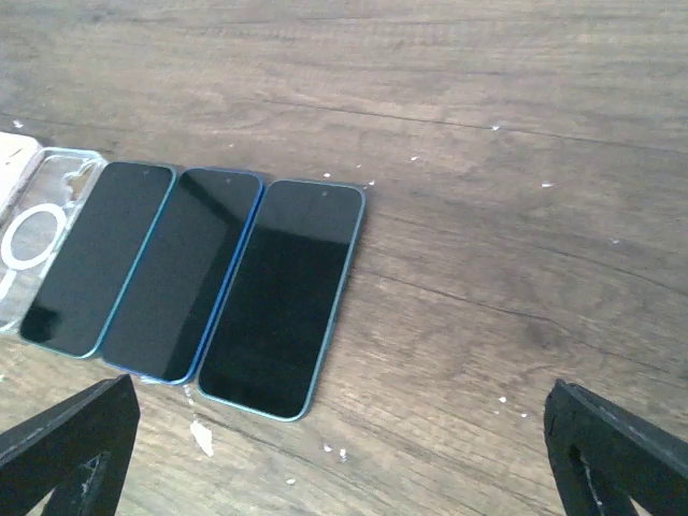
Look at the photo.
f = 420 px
Prompt: Give me the fingertip distance to the phone at column 269, row 341.
A: 15.4cm
B: 10.5cm
Response: A

Prompt: how far left-right is the case at column 37, row 223 relative to the hand
A: left: 24.8cm
B: right: 24.8cm
Response: A

Prompt: What forward distance along the approach axis separates the fingertips from the case at column 37, row 223?
A: 41.5cm
B: 23.7cm
Response: B

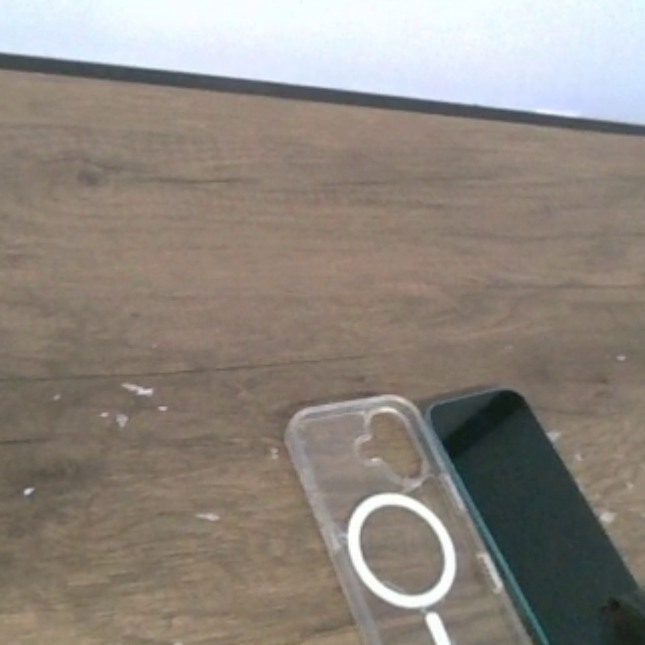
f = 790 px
Prompt: Give me the fingertip distance to the phone.
A: 51.2cm
B: 33.7cm
C: 77.7cm
Response: B

Prompt: how far left-right is the case relative to the hand
A: right: 9.7cm
B: left: 9.7cm
Response: A

Prompt: What forward distance along the approach axis separates the fingertips from the case?
A: 7.1cm
B: 32.6cm
C: 19.6cm
D: 11.8cm
Response: C

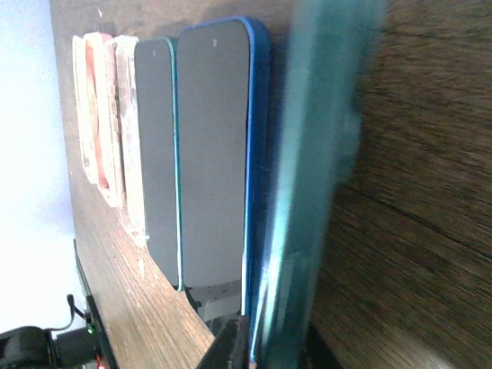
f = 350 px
Prompt: Give me the fingertip distance to the phone at column 155, row 74.
A: 16.6cm
B: 25.6cm
Response: A

